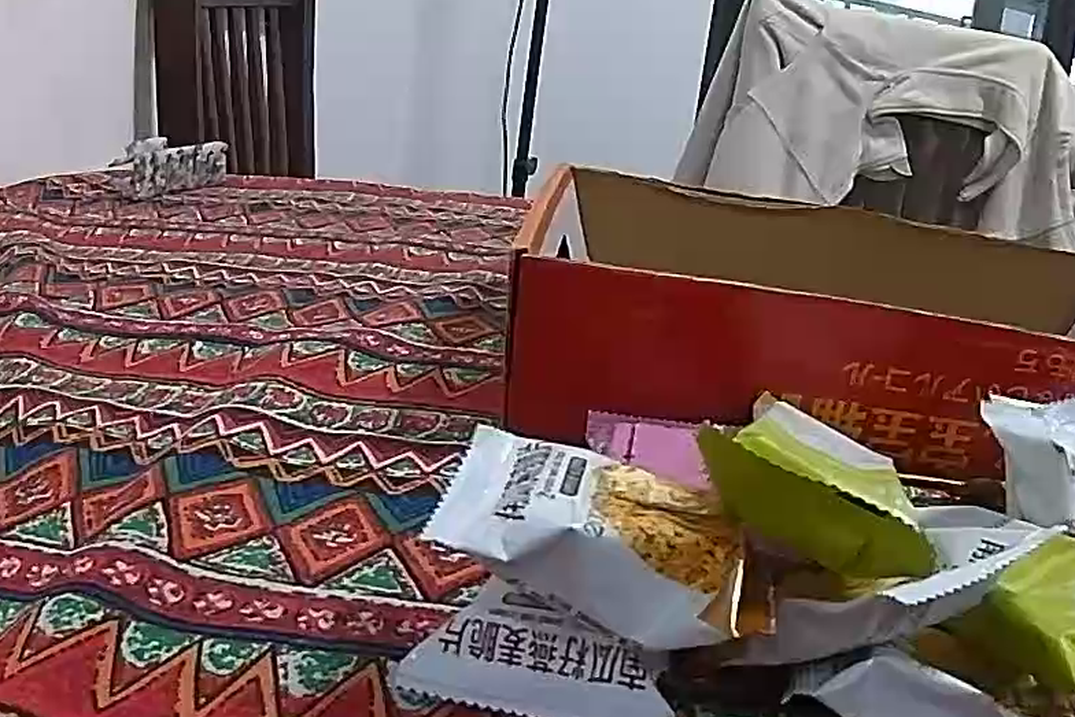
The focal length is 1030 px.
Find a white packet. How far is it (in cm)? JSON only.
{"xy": [586, 527], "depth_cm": 20.5}
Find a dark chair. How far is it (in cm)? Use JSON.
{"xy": [236, 47], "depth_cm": 96.5}
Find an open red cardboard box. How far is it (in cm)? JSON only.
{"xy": [901, 362], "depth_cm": 35.3}
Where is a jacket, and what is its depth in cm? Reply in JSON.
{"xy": [891, 126], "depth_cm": 127.8}
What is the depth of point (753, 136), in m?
1.277
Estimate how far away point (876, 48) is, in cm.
124.4
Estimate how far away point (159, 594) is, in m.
0.247
